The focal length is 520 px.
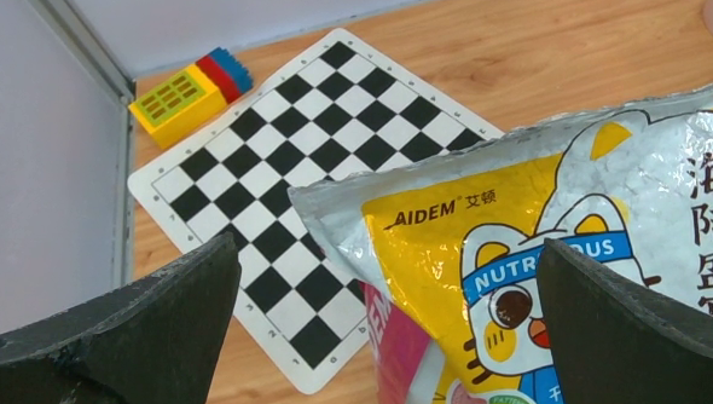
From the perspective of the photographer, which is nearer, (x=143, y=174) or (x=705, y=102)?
(x=705, y=102)

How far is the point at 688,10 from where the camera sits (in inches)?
24.42

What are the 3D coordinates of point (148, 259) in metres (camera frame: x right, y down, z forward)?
(-0.221, 0.061, 0.574)

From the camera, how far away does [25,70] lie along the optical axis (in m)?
0.556

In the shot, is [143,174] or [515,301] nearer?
[515,301]

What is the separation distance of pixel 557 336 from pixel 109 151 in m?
0.667

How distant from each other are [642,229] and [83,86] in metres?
0.645

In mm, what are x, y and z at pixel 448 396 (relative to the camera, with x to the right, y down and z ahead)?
(57, 118, 319)

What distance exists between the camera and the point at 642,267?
0.288 metres

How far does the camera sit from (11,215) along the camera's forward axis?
48.4 centimetres

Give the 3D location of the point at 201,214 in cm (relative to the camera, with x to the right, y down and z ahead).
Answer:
(-17.0, 1.4, 58.9)

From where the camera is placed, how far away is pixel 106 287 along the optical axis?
1.940 feet

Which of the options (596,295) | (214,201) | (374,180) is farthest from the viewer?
(214,201)

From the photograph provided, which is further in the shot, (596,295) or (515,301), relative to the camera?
(515,301)

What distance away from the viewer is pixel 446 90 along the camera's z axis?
62.1 centimetres

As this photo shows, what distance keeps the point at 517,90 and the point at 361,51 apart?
0.207 m

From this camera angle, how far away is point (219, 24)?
70.4 centimetres

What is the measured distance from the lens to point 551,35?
636mm

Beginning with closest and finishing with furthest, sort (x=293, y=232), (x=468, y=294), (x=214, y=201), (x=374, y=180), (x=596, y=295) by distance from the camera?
(x=596, y=295) → (x=374, y=180) → (x=468, y=294) → (x=293, y=232) → (x=214, y=201)

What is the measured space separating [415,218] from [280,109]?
41.7 cm

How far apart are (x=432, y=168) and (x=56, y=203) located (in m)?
0.456

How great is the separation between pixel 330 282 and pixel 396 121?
0.206 meters

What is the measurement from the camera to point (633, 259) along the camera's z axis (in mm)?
287
